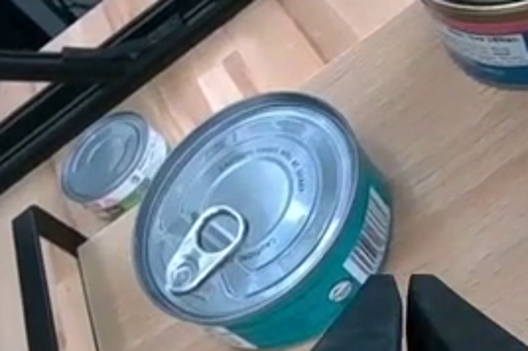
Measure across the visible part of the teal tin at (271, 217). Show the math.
Physical size ≈ 8.1 cm
Edge pixels: (174, 315), (354, 135)
Size in the image = √((354 − 174)² + (315 − 135)²) = 255 px
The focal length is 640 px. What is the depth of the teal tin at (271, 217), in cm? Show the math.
Depth = focal length × physical size / size in the image = 640 × 8.1 / 255 = 20.3 cm
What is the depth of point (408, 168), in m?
0.229
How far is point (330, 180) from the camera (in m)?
0.202
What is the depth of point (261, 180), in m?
0.214
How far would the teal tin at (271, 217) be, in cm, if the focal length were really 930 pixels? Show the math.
Depth = focal length × physical size / size in the image = 930 × 8.1 / 255 = 29.5 cm
